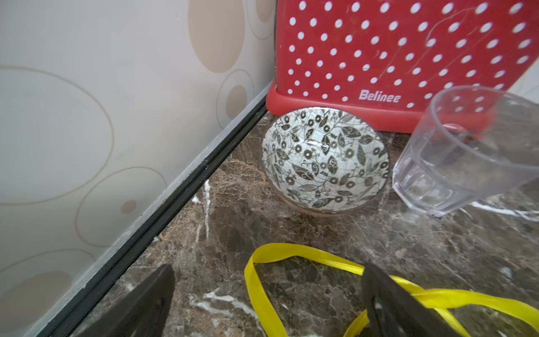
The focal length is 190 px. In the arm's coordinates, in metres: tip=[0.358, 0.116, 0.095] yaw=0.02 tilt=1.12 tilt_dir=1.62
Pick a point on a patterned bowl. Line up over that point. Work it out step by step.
Patterned bowl: pixel (324, 152)
Going straight down, the gripper lands at: (273, 294)
Error right in the picture ≈ 0.066 m
Error up in the picture ≈ 0.132 m
Picture right, in the arm's axes = (cos(yaw), sin(yaw)) = (cos(0.02), sin(0.02)) = (1.000, 0.020)
Picture up, in the arm's axes = (-sin(yaw), cos(yaw)) = (-0.020, 1.000)
Move = error right × picture right + error up × picture up = 0.066 × (1.000, 0.020) + 0.132 × (-0.020, 1.000) = (0.063, 0.133) m
Goal = tip + move = (0.358, 0.116) + (0.063, 0.133) = (0.421, 0.249) m
Length of the move = √(0.063² + 0.133²) = 0.147 m
Lined up to begin with (within 0.02 m)? 0.147 ≥ 0.02, so no
